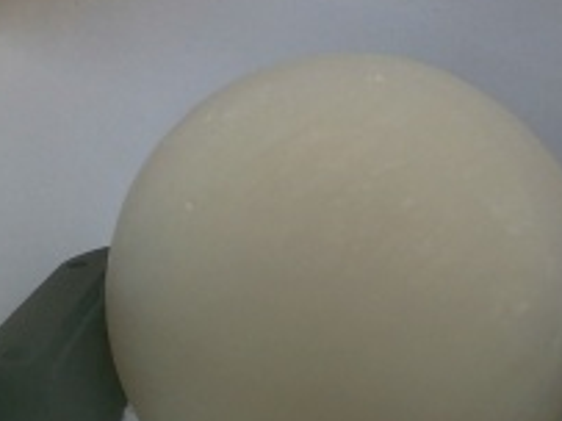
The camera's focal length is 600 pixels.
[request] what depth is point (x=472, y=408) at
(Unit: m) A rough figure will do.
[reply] 0.07 m
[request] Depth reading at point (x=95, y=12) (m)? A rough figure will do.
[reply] 0.17 m
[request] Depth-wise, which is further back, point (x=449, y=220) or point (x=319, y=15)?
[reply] point (x=319, y=15)
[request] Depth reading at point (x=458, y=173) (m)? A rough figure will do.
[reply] 0.07 m
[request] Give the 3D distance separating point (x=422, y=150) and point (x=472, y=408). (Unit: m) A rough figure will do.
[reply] 0.03 m
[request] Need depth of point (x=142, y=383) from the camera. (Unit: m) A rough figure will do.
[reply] 0.08 m
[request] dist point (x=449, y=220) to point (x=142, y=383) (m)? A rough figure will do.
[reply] 0.04 m
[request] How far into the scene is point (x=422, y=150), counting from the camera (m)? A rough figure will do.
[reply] 0.07 m
